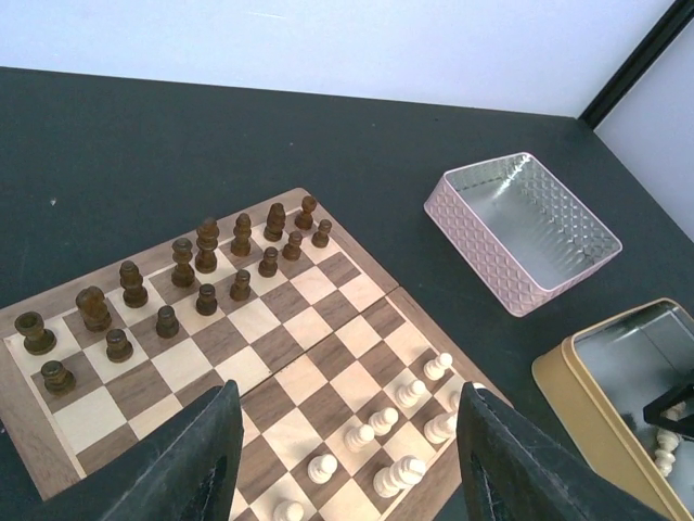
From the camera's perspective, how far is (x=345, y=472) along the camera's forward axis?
0.928 ft

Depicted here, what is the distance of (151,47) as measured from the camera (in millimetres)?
496

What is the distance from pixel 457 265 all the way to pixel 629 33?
0.560 metres

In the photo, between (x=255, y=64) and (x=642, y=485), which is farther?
(x=255, y=64)

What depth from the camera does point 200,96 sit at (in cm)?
51.3

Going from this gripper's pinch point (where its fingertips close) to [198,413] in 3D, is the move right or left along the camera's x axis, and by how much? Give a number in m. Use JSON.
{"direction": "left", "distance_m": 0.028}

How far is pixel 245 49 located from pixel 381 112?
19.9 centimetres

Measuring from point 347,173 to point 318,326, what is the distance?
0.746 feet

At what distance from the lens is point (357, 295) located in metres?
0.371

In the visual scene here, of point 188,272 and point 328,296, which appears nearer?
point 188,272

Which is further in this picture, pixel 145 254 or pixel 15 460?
pixel 145 254

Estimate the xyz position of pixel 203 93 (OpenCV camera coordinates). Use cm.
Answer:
(-17.8, -20.7, 51.8)

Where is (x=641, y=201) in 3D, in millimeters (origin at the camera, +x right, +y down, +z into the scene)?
(467, -98, 672)

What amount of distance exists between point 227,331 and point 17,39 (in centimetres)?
41.4

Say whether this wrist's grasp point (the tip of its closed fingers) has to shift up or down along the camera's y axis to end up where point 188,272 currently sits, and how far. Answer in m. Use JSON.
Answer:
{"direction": "up", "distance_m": 0.026}

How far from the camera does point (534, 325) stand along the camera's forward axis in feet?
1.463

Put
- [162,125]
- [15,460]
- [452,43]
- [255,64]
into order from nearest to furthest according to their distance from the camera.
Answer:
[15,460], [162,125], [255,64], [452,43]

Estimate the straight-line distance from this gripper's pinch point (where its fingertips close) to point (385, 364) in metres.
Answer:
0.250

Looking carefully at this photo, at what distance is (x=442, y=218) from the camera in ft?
1.581

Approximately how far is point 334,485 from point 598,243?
0.429 metres

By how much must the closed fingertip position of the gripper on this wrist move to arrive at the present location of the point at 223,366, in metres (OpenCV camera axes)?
(-0.089, 0.040, 0.205)

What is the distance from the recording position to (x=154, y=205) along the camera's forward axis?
396 millimetres

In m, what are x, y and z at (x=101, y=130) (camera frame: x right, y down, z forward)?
(-0.255, -0.136, 0.434)

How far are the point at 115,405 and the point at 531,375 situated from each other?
1.157 ft

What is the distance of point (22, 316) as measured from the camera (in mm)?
254

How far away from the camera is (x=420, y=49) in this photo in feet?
1.976

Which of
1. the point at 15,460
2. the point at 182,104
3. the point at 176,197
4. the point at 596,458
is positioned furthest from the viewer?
the point at 182,104
